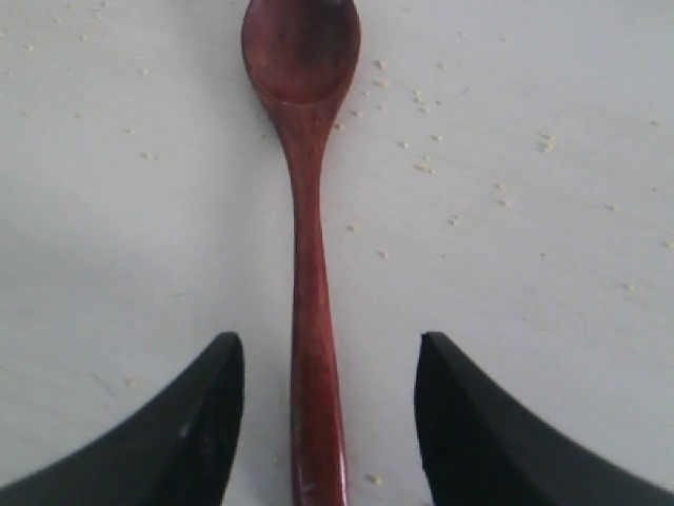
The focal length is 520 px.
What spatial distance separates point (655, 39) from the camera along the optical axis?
19.8cm

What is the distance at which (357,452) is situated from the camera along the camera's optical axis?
0.149 m

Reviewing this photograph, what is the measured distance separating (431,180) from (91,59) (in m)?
0.133

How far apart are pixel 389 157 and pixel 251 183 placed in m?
0.049

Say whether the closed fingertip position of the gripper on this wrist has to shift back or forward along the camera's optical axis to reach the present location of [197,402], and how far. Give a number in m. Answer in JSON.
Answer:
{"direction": "back", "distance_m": 0.035}

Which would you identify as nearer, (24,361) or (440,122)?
(24,361)

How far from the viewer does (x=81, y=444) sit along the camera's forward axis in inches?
5.91

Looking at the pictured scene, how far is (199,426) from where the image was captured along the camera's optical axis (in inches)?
3.19

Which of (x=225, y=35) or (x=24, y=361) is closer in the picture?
(x=24, y=361)

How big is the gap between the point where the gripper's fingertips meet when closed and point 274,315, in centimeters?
4.6

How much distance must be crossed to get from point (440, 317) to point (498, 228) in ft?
0.120

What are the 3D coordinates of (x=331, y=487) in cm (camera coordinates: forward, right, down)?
(14.0, -0.1, 6.9)

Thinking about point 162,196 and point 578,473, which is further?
point 162,196

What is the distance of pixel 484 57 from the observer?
0.642 feet

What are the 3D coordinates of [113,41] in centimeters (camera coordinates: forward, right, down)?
(19.7, -8.3, -7.1)

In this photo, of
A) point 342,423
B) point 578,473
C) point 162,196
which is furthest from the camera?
point 162,196

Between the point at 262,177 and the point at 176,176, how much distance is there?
30mm

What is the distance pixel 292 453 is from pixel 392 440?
2.9 cm

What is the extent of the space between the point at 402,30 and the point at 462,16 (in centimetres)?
2.4

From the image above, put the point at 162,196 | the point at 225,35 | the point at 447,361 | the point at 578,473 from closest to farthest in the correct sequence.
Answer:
the point at 578,473, the point at 447,361, the point at 162,196, the point at 225,35

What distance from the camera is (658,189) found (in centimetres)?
17.8

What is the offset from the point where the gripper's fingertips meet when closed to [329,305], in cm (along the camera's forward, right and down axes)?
(4.1, -0.1, -0.9)

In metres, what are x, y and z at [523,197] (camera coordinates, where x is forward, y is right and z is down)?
(0.177, 0.064, -0.011)

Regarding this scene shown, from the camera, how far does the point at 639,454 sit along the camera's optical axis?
0.150 metres

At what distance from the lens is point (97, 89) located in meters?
0.190

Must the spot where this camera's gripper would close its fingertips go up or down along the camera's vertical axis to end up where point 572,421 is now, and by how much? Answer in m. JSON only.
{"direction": "down", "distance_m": 0.024}

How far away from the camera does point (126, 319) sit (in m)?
0.162
